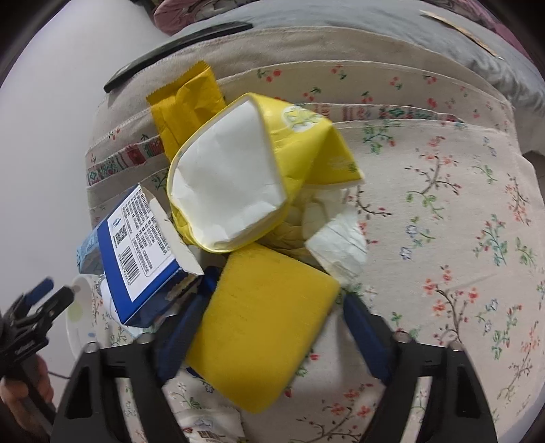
Estimate how far the crumpled white tissue at pixel (337, 234) lies from the point at (130, 197) in the physical scene. A rough figure will do.
Answer:
approximately 144mm
Could you estimate how far the point at (317, 260) is from the camera? A rough figure will do.
Answer:
approximately 101mm
How far is the yellow tissue pack at pixel (238, 170) away from the dark blue box at pixel (143, 252)? A rough figure will do.
Answer:
approximately 72mm
Quick sanity check: the point at (244, 217) more than 240mm out from the camera?
Answer:
nope
Taking depth into account, what's the distance between the yellow wrapper at pixel (187, 112) and the point at (423, 326)? A rough figure will do.
Answer:
approximately 228mm
